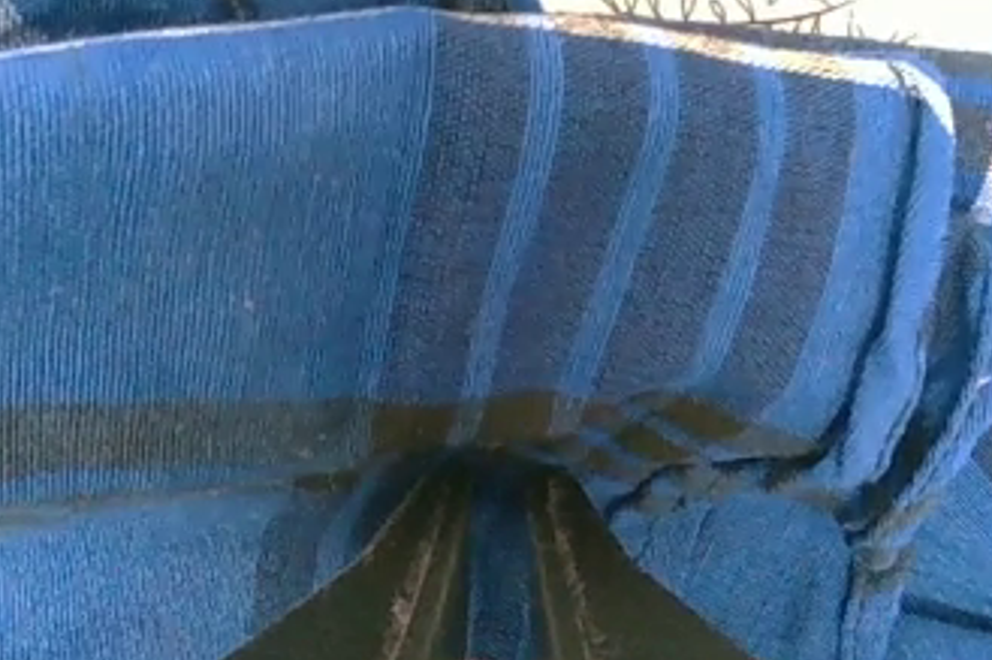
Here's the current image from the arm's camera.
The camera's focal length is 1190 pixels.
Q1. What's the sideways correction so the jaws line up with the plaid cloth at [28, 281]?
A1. left by 4.3 cm

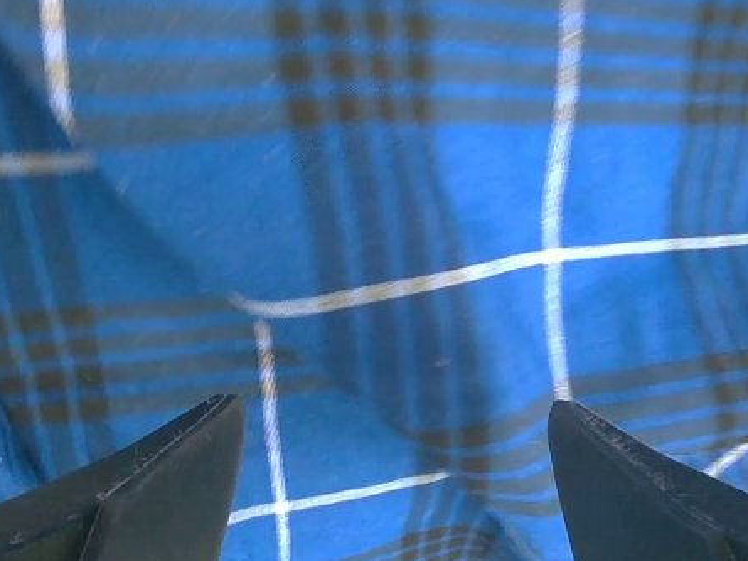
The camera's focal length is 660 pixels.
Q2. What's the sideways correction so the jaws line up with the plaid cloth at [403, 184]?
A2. right by 0.2 cm

